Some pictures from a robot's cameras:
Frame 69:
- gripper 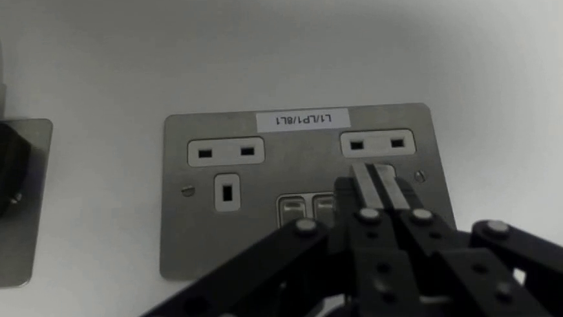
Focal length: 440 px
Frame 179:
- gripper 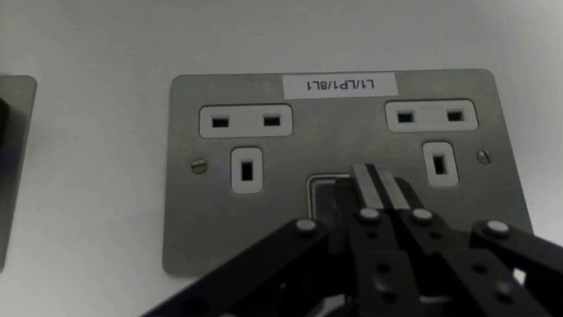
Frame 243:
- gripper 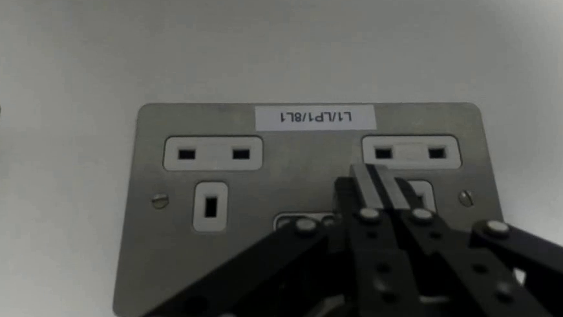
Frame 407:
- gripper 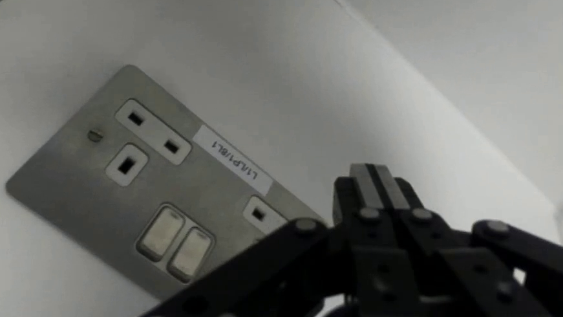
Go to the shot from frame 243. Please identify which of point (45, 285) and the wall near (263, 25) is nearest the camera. point (45, 285)
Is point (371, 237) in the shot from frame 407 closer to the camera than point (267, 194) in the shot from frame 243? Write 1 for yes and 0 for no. 1
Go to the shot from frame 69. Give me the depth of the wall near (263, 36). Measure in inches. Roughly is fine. approx. 10 inches
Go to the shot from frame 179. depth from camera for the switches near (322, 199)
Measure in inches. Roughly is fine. approx. 7 inches
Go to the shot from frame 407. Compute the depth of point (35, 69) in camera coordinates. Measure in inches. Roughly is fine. approx. 8 inches
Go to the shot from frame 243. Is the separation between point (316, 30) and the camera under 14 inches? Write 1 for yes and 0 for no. 1
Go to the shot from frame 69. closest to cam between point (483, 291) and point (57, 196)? point (483, 291)
